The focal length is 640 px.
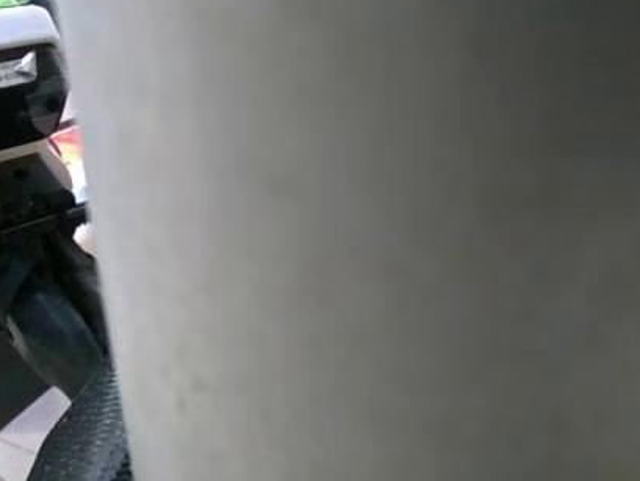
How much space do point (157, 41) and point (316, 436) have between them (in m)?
0.035

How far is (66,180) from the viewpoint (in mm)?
228

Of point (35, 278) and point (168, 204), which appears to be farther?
point (35, 278)

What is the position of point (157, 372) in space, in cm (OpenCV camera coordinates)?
(-1.5, 1.2, 5.9)

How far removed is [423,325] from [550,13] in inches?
0.96

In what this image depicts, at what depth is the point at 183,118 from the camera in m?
0.048

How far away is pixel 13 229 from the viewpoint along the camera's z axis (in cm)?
20.8

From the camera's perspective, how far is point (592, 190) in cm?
4.7

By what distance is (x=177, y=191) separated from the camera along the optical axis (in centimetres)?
5.1

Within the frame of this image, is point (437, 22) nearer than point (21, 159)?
Yes

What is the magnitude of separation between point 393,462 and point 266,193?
2.6cm

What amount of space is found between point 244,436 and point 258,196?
2.3 centimetres

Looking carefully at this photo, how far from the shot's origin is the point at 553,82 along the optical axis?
0.144ft

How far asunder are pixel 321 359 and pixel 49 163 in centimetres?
20.3

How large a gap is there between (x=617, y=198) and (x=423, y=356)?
1.9 cm

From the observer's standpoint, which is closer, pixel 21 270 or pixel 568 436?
pixel 568 436

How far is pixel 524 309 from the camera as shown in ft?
0.165

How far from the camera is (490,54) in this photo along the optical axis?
43mm

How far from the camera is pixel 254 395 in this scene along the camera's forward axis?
0.056 metres

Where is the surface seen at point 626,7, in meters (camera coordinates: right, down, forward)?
(0.020, -0.015, 0.042)

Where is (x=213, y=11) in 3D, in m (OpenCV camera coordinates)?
(-0.008, -0.016, 0.044)
